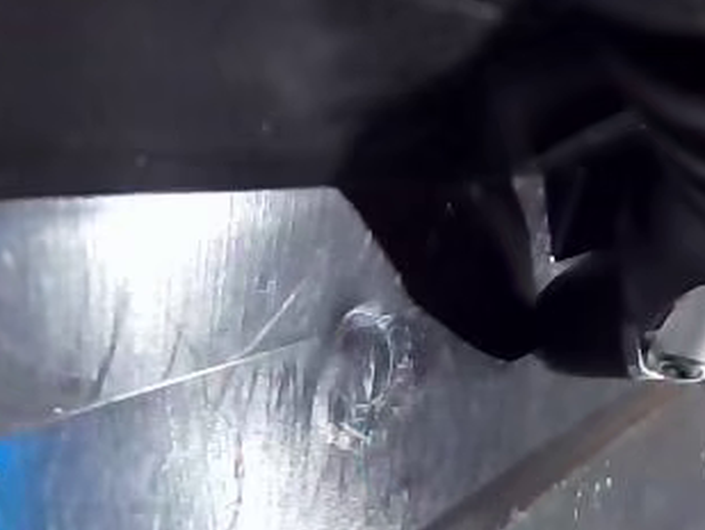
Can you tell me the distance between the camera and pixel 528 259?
12.1 centimetres

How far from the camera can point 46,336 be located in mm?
70

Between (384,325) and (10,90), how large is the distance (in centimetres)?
5.2

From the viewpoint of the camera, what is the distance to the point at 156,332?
0.076 meters

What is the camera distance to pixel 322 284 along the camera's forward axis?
0.295 feet

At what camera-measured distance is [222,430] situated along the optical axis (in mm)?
77

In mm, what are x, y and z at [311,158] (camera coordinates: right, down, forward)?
(-5, -12, 87)

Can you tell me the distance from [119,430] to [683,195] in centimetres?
7.0

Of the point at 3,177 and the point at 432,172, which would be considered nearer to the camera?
the point at 3,177

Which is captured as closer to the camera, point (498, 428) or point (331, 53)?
point (331, 53)

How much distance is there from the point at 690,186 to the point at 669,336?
0.094ft

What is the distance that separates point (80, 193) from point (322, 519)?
4.6cm

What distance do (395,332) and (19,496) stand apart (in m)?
0.051

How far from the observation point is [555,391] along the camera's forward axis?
0.390 ft

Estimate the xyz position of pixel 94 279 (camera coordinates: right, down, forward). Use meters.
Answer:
(-0.027, 0.002, 0.074)

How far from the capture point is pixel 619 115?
0.331 ft

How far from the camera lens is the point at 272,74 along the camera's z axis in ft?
0.241

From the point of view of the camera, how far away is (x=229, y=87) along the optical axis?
73mm

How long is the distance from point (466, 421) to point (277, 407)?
0.034 meters

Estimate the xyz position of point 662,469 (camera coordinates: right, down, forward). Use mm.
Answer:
(64, 42, 136)

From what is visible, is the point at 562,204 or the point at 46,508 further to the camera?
the point at 562,204
